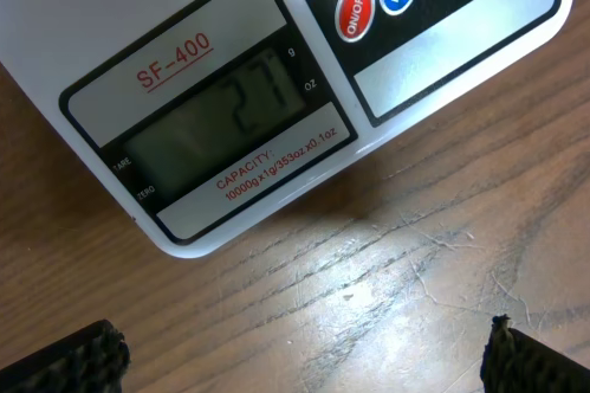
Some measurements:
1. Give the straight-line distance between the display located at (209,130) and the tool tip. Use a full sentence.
The display located at (209,130) sits 67 mm from the gripper's fingertips.
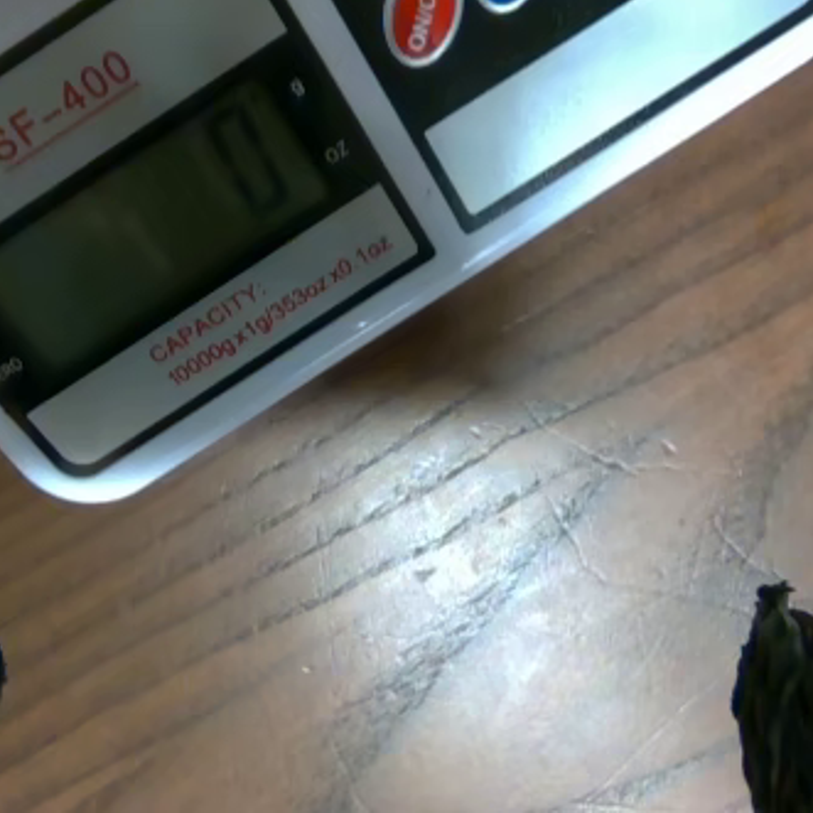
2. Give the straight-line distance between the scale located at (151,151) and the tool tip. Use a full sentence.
The scale located at (151,151) sits 74 mm from the gripper's fingertips.
